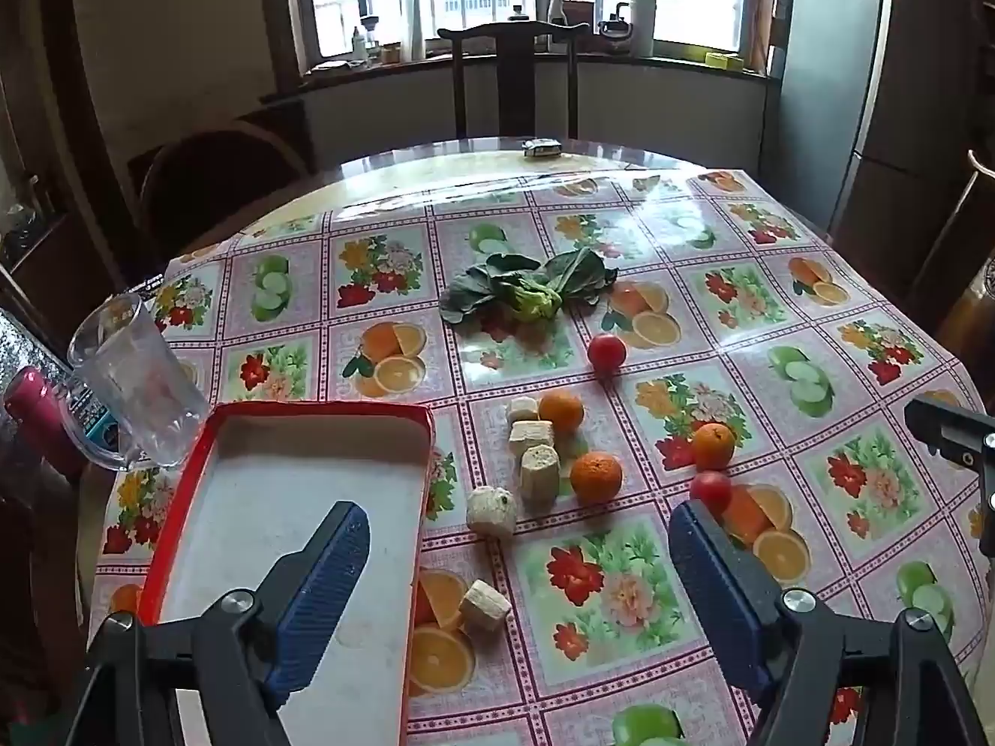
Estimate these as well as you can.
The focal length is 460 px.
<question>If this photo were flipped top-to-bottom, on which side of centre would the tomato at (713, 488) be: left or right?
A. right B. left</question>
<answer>A.</answer>
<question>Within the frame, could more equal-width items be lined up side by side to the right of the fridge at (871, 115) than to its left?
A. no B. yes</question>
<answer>A.</answer>
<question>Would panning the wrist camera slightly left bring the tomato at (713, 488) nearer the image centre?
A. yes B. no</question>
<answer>B.</answer>
